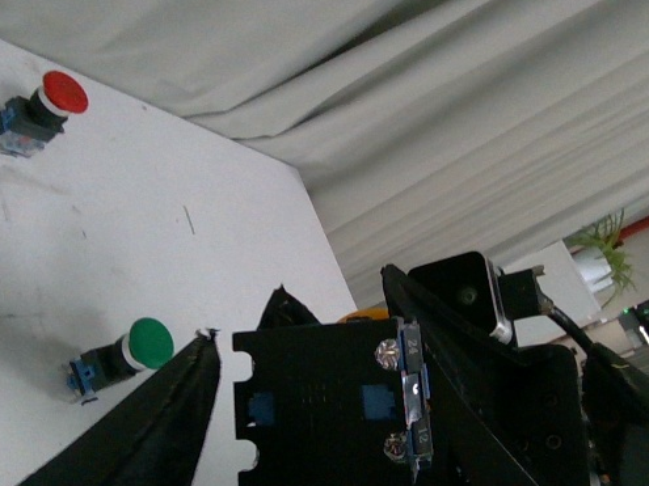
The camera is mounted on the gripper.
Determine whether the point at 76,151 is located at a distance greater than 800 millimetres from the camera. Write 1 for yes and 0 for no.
0

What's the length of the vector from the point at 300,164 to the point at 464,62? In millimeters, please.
around 347 millimetres

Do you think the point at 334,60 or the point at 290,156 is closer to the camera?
the point at 334,60

